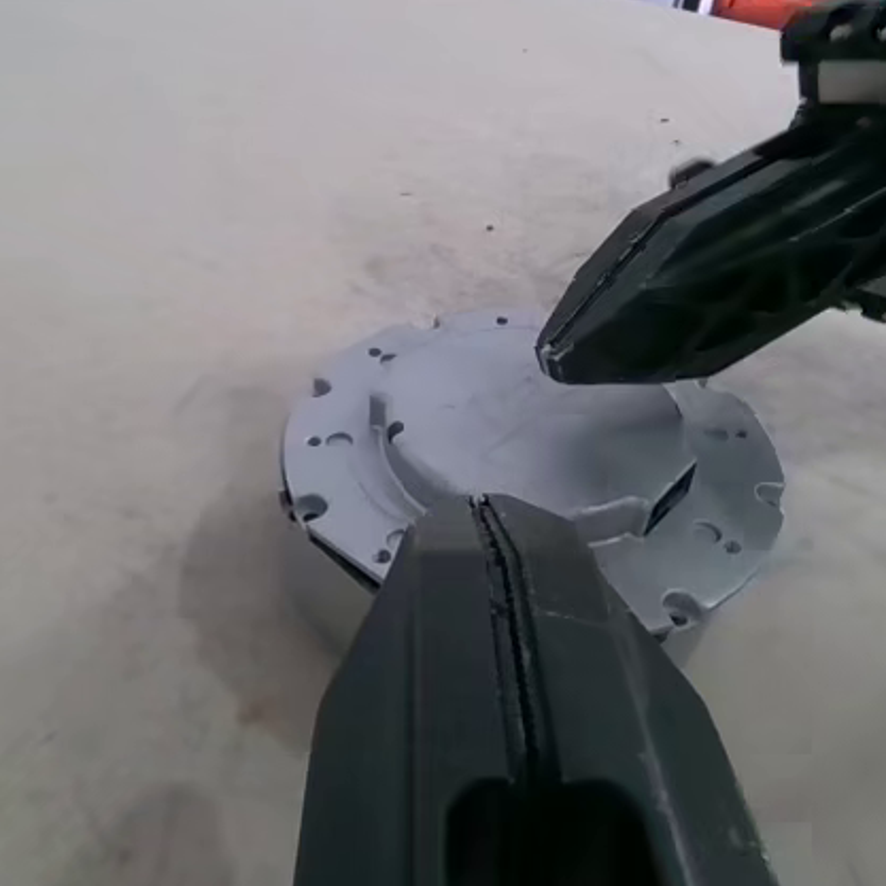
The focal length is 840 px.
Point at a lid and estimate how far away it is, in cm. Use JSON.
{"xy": [468, 413], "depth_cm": 15.5}
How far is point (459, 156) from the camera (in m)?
0.35
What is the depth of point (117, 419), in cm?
21.4
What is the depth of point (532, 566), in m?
0.07
